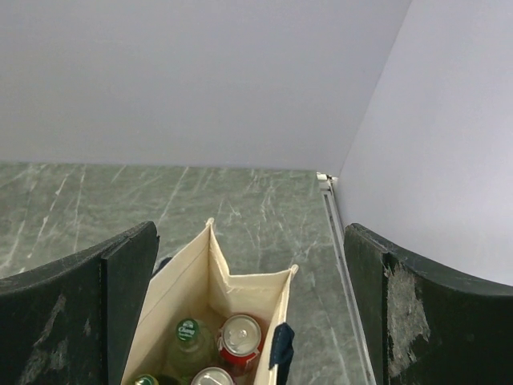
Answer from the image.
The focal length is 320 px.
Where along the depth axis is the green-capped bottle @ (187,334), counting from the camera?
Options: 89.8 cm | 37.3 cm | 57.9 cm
37.3 cm

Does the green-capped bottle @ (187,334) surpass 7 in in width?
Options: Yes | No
No

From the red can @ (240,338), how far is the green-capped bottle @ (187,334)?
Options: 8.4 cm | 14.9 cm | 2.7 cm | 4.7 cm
8.4 cm

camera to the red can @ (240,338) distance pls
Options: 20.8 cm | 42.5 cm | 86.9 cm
42.5 cm

